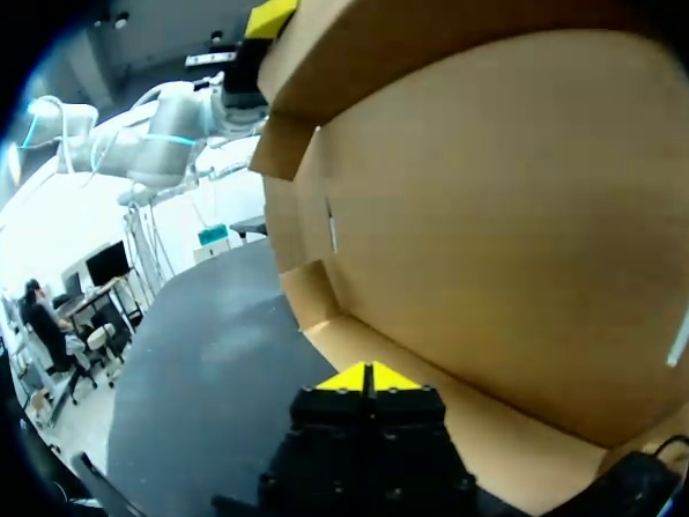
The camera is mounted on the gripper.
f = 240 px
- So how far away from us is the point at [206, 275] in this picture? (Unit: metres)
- about 0.406 m
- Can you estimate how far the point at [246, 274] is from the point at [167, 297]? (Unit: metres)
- about 0.167 m
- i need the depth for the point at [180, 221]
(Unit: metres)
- about 2.306 m
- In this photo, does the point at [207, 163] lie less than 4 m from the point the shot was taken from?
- yes
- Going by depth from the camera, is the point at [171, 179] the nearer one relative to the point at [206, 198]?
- yes
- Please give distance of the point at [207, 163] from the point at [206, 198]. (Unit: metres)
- about 0.675 m
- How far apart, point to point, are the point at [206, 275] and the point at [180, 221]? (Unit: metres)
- about 2.547 m
